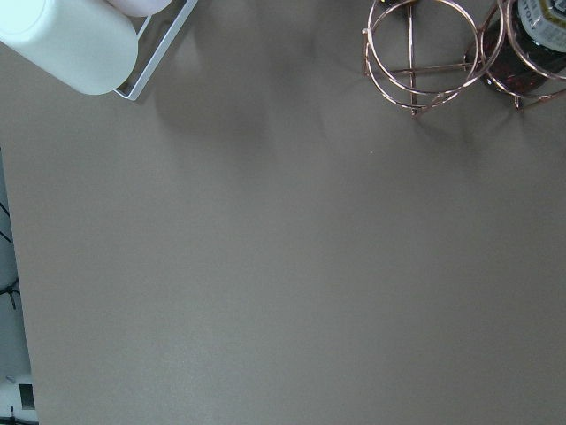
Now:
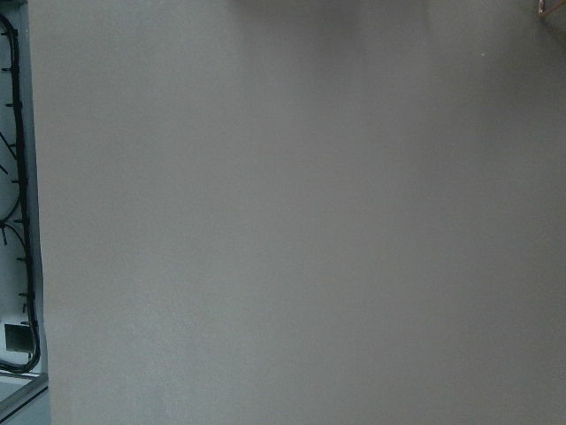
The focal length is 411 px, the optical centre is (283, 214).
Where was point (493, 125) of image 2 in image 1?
[389, 209]
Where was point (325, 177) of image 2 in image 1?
[258, 263]
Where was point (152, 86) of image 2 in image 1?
[107, 199]
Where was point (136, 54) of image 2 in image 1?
[92, 175]
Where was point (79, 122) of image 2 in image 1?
[50, 234]
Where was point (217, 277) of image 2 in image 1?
[179, 355]
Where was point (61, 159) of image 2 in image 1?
[39, 266]
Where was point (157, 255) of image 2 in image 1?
[127, 340]
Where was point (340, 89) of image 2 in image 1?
[261, 190]
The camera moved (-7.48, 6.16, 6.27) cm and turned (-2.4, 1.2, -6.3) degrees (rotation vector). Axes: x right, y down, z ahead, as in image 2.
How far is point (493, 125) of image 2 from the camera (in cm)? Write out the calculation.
Match in image 1: (389, 209)
Lens distortion: small
Without the rotation = (389, 209) rotated by (2.4, -1.2, 6.3) degrees = (381, 203)
Disparity in x = 381 - 493 = -112 px
Pixels from centre = 381 - 283 = 98 px
Depth = (focal length × move right - pixels from centre × move ahead) / disparity = (411 × (-7.48) - 98 × 6.27) / (-112) = (-3074.28 - 614.46) / (-112) = -3688.74 / (-112) = 32.9 cm
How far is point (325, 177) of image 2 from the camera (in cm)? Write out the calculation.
Match in image 1: (258, 263)
Lens distortion: small
Without the rotation = (258, 263) rotated by (2.4, -1.2, 6.3) degrees = (245, 242)
Disparity in x = 245 - 325 = -80 px
Pixels from centre = 245 - 283 = -38 px
Depth = (focal length × move right - pixels from centre × move ahead) / disparity = (411 × (-7.48) - (-38) × 6.27) / (-80) = (-3074.28 - (-238.26)) / (-80) = -2836.02 / (-80) = 35.5 cm
